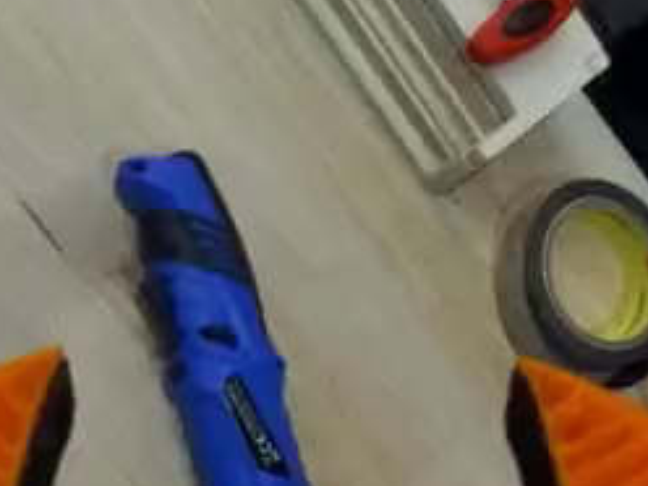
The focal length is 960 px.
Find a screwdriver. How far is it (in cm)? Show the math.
Position in the image: (215, 385)
Edge pixels: (174, 404), (287, 370)
Size in pixels = √((287 − 174)² + (404 − 370)²) = 118 px
Actual size ≈ 5.3 cm
Depth = focal length × actual size ÷ size in pixels = 960 × 5.3 ÷ 118 = 43.1 cm
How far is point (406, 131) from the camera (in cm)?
51.2
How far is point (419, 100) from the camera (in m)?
0.50
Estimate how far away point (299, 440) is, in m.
0.47
